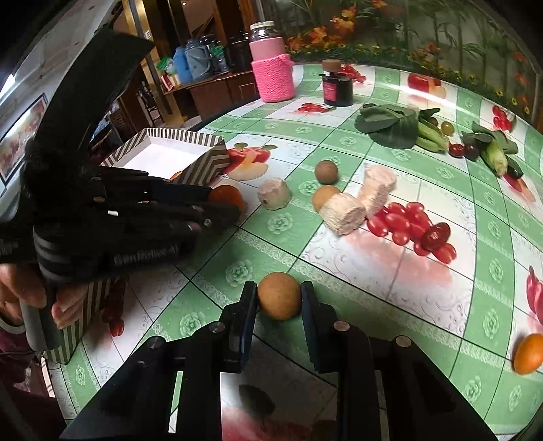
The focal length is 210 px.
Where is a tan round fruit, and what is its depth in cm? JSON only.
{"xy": [280, 297], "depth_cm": 10.5}
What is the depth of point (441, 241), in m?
0.116
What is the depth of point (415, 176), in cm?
17.6
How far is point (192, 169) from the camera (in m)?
0.192
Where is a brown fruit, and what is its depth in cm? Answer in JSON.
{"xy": [323, 193], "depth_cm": 15.3}
